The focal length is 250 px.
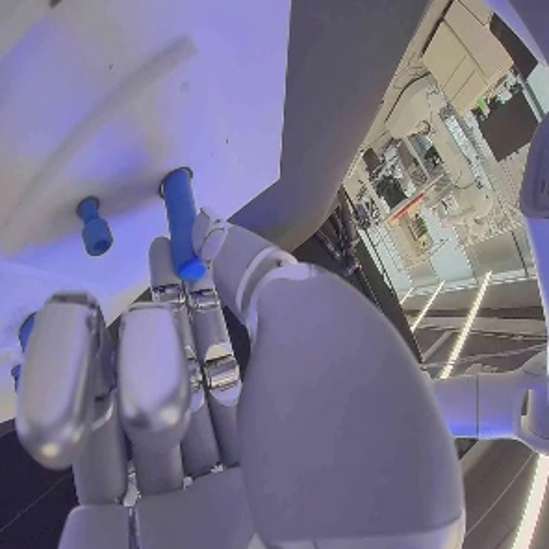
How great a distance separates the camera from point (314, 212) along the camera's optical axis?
19.64 inches

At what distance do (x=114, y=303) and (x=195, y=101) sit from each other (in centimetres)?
16.4

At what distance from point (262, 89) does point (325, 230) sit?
2.037 ft

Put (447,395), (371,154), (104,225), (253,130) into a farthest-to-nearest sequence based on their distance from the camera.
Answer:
(371,154) > (447,395) > (253,130) > (104,225)

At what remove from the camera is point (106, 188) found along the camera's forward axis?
0.106 metres

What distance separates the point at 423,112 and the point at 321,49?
2.628 m

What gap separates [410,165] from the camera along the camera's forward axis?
2827 millimetres

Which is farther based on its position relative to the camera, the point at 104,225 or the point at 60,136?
the point at 104,225

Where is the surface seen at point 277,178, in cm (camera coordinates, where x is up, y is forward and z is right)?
(8.0, 25.7, 0.3)

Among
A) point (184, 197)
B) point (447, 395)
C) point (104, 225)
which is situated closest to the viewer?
point (104, 225)

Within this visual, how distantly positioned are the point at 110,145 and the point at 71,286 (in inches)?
3.57

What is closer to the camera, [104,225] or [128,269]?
[104,225]

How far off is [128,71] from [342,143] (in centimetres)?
27.1

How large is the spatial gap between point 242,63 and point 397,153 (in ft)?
11.028

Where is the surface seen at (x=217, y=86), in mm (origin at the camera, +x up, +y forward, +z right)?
(77, 114, -28)

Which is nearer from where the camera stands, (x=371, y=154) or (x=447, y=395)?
(x=447, y=395)

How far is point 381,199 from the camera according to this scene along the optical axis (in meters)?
2.936

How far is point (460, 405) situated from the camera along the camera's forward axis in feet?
1.042

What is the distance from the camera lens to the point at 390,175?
2983mm

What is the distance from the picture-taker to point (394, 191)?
297.3cm

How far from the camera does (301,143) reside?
0.763 ft

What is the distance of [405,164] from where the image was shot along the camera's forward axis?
284.0 centimetres

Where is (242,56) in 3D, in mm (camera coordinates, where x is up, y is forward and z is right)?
(88, 109, -15)
